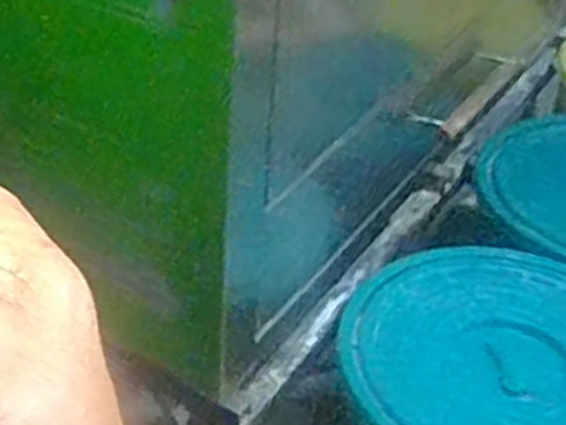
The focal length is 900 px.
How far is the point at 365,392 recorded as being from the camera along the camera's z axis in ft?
3.679

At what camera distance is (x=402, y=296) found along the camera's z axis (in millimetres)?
1264

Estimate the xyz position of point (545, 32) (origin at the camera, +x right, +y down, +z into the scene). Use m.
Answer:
(0.565, -0.393, 2.077)

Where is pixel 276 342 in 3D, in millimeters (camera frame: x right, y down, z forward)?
(-11, 176, 1216)

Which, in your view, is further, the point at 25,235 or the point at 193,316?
the point at 193,316

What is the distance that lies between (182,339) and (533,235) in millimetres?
611

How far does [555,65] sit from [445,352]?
3.044 feet

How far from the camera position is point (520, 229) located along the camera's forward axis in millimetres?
1490

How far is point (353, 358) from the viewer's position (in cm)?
115.6

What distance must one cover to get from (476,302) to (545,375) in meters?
0.132

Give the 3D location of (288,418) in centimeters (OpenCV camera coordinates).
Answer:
(0.6, 37.9, 166.1)

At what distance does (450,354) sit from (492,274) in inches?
6.65

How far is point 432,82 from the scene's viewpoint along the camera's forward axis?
1382mm

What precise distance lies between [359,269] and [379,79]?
0.303m

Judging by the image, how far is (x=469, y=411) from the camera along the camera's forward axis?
115.5cm

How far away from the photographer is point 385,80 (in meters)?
1.355

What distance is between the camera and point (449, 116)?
1406 millimetres

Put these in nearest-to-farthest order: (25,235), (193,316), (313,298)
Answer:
(25,235) < (193,316) < (313,298)

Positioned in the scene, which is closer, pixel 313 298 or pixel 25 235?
pixel 25 235

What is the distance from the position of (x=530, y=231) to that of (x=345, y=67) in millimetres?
398

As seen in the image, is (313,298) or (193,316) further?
(313,298)

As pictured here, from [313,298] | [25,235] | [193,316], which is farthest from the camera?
[313,298]

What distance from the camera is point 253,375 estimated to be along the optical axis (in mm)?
1191
